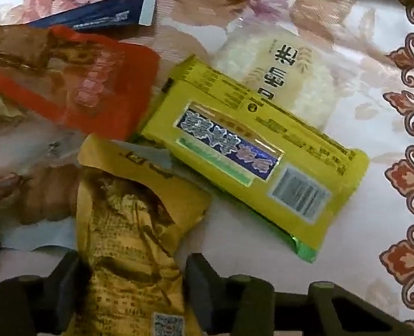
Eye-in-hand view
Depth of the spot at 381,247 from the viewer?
About 6.4 inches.
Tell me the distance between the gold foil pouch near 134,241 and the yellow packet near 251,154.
About 2.8 inches.
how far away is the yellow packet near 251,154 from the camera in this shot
About 6.8 inches.
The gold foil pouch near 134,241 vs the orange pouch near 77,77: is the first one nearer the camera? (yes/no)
Yes.
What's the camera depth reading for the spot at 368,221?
About 6.7 inches.
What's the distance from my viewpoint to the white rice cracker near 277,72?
About 7.9 inches.
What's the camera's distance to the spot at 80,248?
About 5.2 inches.
